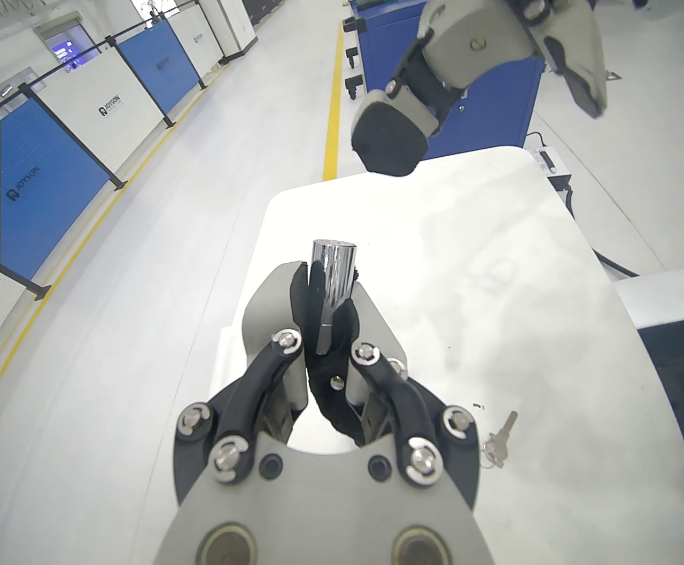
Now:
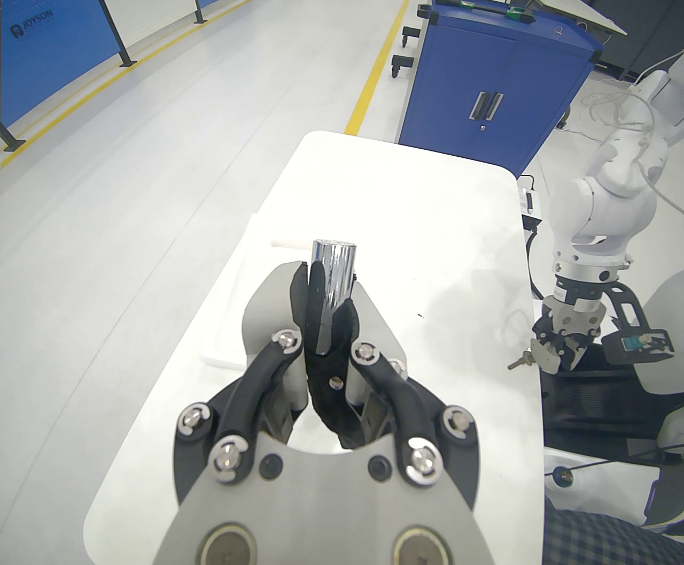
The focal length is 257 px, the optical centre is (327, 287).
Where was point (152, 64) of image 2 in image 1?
[141, 178]
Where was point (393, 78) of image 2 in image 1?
[353, 100]
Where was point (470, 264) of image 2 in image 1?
[520, 295]
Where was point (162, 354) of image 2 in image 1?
hidden
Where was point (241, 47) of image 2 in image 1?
[210, 133]
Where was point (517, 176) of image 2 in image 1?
[522, 144]
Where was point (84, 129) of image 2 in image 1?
[97, 258]
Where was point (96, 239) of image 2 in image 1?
[126, 361]
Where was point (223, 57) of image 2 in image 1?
[197, 148]
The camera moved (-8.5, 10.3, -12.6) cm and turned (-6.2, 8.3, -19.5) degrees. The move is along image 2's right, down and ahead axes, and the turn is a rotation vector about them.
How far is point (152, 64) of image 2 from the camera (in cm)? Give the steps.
In image 1: (141, 178)
Lens distortion: too large to triangulate
Depth ≈ 242.7 cm
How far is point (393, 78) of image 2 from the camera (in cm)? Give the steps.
In image 1: (353, 100)
Lens distortion: too large to triangulate
Depth ≈ 227.9 cm
